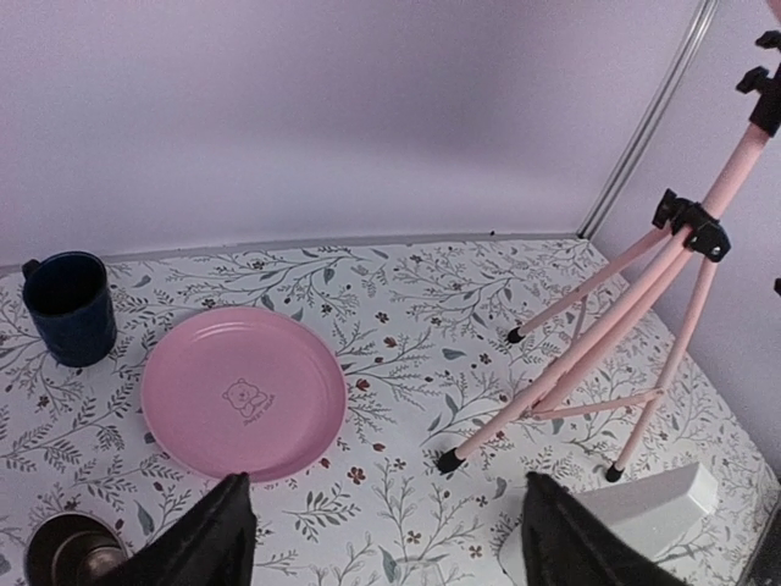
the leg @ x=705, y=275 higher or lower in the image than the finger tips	higher
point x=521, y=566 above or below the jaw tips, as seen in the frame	below
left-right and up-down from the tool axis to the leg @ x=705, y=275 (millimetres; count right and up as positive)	(260, -21)
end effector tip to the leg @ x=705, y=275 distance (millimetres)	321
